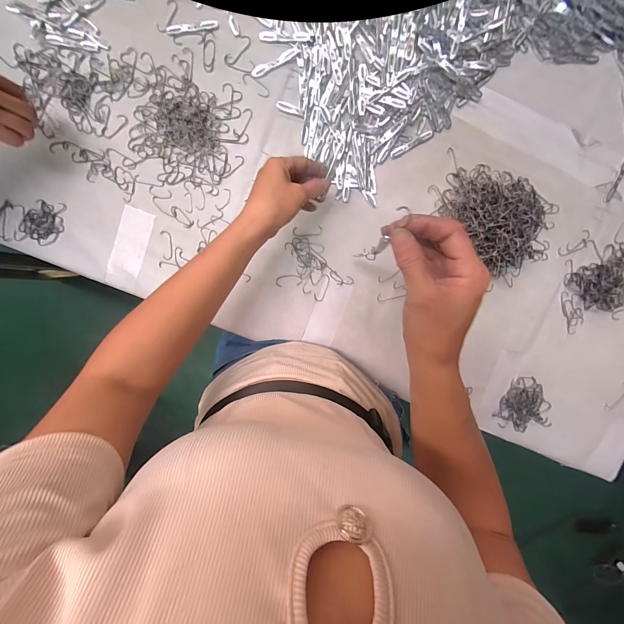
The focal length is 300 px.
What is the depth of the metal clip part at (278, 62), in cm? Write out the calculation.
Edge pixels: (251, 75), (299, 50)
Physical span ≈ 7.4 cm
Span in the image = √((299 − 251)² + (75 − 50)²) = 54 px
Depth = focal length × physical span / span in the image = 300 × 7.4 / 54 = 41.1 cm
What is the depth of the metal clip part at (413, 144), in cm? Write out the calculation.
Edge pixels: (389, 156), (433, 131)
Physical span ≈ 7.2 cm
Span in the image = √((433 − 389)² + (156 − 131)²) = 51 px
Depth = focal length × physical span / span in the image = 300 × 7.2 / 51 = 42.4 cm
